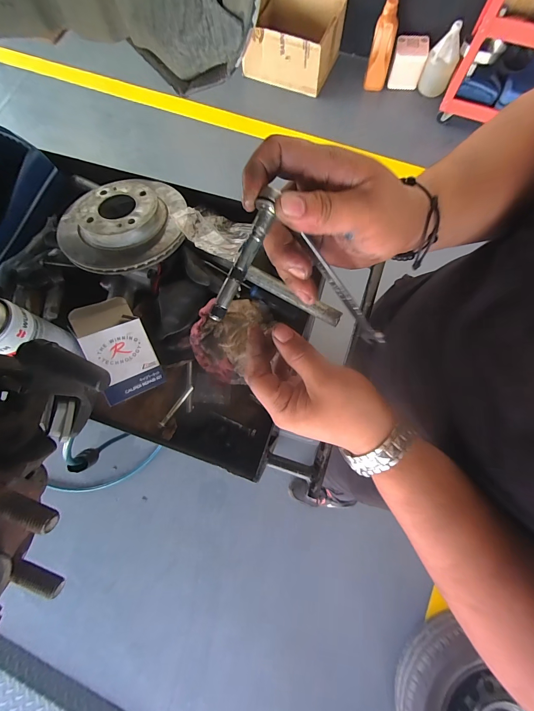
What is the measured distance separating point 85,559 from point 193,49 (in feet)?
4.926

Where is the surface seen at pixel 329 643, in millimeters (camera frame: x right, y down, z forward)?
(231, 1074, 1143)

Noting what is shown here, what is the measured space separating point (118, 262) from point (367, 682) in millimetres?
1566

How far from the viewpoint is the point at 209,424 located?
0.509m

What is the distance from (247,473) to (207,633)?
112.0 cm

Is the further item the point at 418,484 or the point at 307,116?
the point at 307,116

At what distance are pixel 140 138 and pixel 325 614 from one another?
236.2 cm

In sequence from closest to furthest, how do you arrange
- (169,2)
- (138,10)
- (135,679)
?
1. (169,2)
2. (138,10)
3. (135,679)

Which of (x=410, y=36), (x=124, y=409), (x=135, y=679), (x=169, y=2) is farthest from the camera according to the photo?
(x=410, y=36)

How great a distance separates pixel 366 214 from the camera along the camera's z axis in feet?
0.621

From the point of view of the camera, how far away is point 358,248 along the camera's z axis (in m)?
0.207

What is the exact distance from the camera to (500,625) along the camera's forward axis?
217 mm

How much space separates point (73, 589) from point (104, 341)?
120.2 centimetres

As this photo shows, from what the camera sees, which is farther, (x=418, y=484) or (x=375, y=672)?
(x=375, y=672)

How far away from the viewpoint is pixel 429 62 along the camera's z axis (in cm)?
144.9

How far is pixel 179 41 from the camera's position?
19.1cm

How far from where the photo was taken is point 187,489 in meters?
1.312

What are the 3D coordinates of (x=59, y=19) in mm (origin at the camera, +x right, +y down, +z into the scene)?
(-169, -274, 250)

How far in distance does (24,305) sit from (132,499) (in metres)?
0.962

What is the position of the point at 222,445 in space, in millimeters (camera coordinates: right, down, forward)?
(-71, 143, 489)

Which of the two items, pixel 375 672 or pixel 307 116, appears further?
pixel 307 116

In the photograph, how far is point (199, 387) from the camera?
0.529 m

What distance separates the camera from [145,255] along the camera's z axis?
50.7 cm
